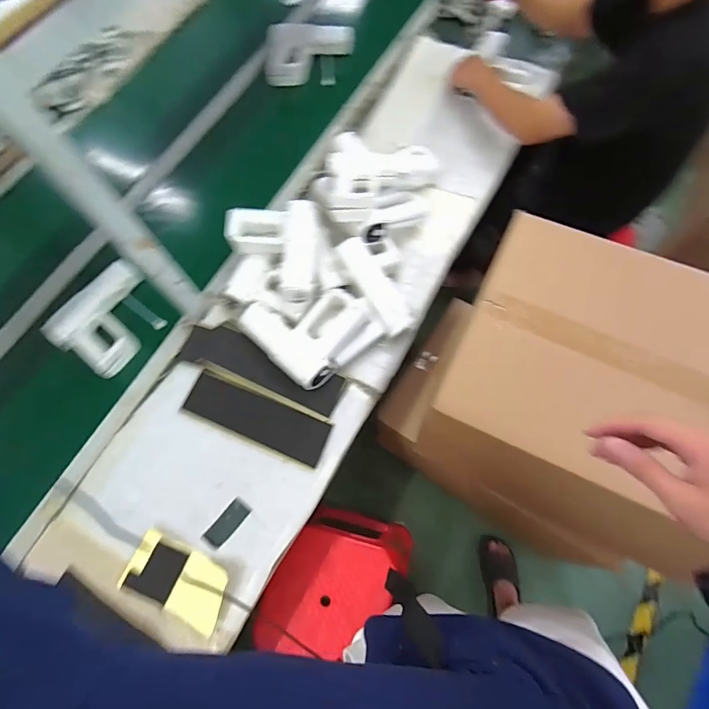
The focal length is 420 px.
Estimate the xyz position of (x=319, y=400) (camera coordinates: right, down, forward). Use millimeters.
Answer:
(-69, 90, 826)

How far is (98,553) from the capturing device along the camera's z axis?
0.788 metres

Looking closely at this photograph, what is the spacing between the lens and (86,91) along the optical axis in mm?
1233

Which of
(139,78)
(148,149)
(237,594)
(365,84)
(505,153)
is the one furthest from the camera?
(148,149)

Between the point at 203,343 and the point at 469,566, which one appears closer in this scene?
the point at 203,343

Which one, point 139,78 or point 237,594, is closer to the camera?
point 237,594

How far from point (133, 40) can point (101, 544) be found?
4.705 feet

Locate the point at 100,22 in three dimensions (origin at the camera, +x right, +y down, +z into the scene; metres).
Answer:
(-0.720, -0.942, 1.186)

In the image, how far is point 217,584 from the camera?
737 millimetres

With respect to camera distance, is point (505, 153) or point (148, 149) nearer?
point (505, 153)

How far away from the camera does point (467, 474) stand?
156.8cm

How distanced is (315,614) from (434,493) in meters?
0.800

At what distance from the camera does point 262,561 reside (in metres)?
0.752

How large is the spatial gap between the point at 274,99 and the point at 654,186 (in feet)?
3.402

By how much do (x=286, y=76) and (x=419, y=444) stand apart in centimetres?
128.5

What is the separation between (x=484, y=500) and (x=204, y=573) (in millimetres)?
1088

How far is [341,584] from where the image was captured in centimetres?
97.2

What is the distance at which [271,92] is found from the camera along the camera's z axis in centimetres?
118.0

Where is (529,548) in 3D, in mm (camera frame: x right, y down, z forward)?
(601, 666, 1435)

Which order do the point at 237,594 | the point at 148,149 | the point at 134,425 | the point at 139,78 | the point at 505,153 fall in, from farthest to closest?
the point at 148,149 > the point at 139,78 > the point at 505,153 > the point at 134,425 > the point at 237,594

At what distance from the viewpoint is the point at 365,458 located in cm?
161.0

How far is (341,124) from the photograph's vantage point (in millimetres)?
1130

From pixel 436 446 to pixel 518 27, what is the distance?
1.371 metres
